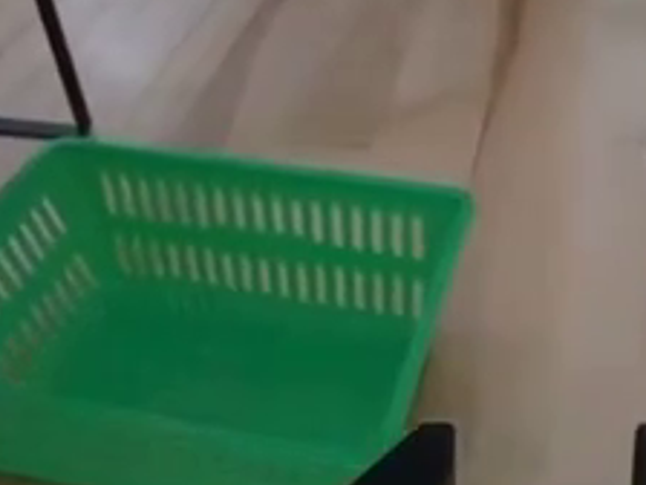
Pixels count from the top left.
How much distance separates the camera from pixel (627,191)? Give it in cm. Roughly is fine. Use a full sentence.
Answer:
In this image, the depth of pixel (627,191) is roughly 39 centimetres.
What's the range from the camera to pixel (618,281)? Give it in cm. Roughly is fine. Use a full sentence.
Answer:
Pixel (618,281) sits 35 centimetres from the camera.
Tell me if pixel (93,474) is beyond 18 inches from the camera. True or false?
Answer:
False
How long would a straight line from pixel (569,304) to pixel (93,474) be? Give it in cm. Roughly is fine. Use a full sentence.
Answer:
A straight line from pixel (569,304) to pixel (93,474) would be 18 centimetres long.
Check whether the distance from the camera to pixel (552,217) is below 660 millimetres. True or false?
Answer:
True
